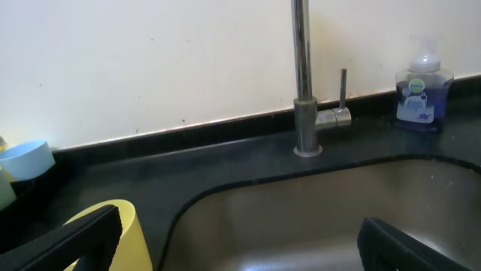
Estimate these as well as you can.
- Suppose the image were accidentally flipped horizontally. Would the soap bottle near (423, 81) then show up to the left or right of the faucet?
- left
- From the camera's perspective, if the gripper moves sideways to knock the faucet aside, is the gripper side farthest from the faucet its left or right?
- left
